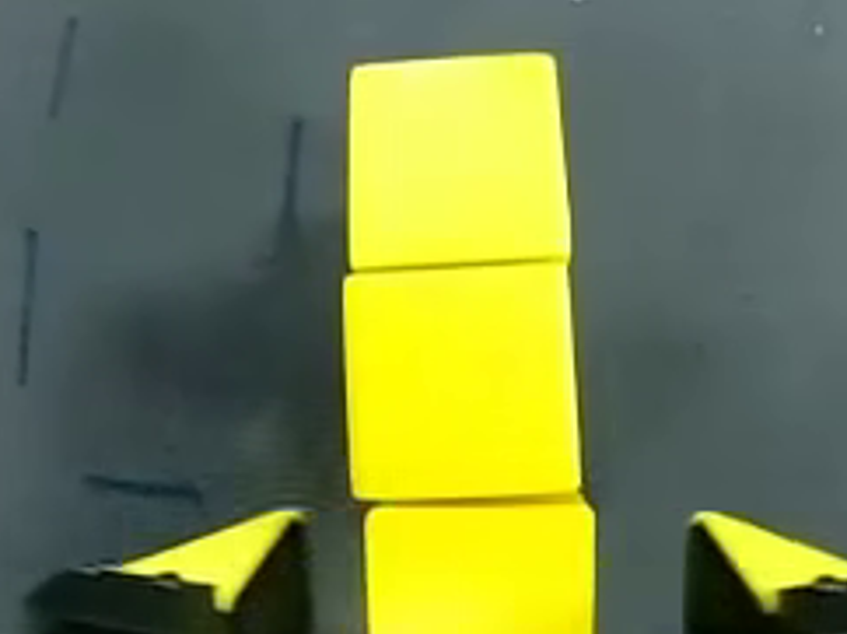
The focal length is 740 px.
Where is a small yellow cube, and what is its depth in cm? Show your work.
Location: (463, 355)
Edge pixels: (455, 271), (467, 499)
Apparent size = √((467 − 455)² + (499 − 271)²) = 228 px
Actual size ≈ 3.0 cm
Depth = focal length × actual size ÷ apparent size = 740 × 3.0 ÷ 228 = 9.7 cm
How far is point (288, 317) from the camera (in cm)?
18.7
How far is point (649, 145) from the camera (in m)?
0.196
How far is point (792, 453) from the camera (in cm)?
17.8
